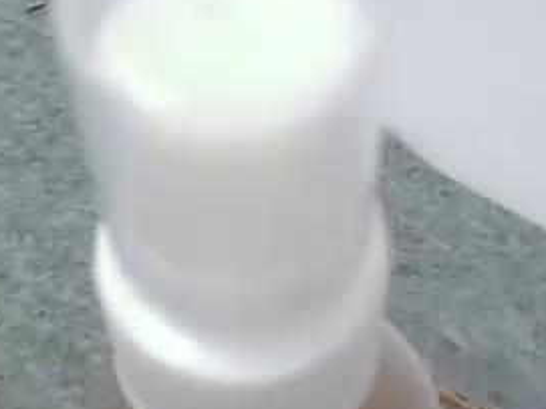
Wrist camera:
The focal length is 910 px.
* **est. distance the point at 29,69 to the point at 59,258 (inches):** 4
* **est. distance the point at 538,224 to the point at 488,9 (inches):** 3
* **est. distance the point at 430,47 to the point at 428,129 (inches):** 1
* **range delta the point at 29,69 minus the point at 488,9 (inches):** 2
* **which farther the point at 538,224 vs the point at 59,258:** point at 538,224
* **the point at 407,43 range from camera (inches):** 12
